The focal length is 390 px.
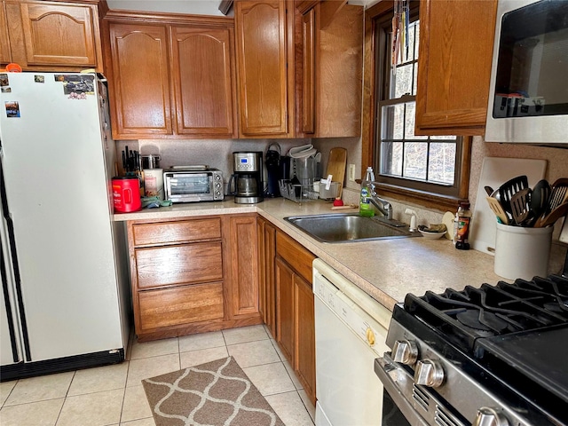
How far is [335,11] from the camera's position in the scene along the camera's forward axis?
2152mm

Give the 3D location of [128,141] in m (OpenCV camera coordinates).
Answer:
(-1.15, -0.53, 2.91)

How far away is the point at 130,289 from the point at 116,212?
2.47 ft

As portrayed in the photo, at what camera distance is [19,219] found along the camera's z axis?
2127 mm

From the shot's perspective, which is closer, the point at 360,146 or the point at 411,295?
the point at 411,295

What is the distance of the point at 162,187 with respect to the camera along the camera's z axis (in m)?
2.82

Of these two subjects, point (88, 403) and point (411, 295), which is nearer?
point (411, 295)

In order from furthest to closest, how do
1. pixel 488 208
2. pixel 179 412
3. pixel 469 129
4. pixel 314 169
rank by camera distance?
1. pixel 314 169
2. pixel 179 412
3. pixel 488 208
4. pixel 469 129

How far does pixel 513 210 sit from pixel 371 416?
0.77 m

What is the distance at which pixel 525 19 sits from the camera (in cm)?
94

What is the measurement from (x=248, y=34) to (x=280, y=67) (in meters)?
0.35

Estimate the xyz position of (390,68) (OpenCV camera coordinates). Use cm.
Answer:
(62, -83, 227)

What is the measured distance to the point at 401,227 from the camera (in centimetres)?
196

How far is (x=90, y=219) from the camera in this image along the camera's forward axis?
2.24 meters

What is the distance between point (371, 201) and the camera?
220cm

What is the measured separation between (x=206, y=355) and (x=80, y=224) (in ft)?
3.62

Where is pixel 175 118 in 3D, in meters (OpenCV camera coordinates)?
(-0.75, -0.66, 2.73)

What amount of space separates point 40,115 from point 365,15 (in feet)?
6.31

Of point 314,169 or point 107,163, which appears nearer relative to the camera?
point 107,163

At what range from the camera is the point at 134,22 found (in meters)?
2.54

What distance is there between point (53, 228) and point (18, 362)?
0.82m

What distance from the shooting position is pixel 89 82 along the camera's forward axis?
2113 millimetres

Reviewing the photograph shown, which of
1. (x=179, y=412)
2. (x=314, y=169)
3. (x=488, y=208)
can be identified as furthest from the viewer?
(x=314, y=169)
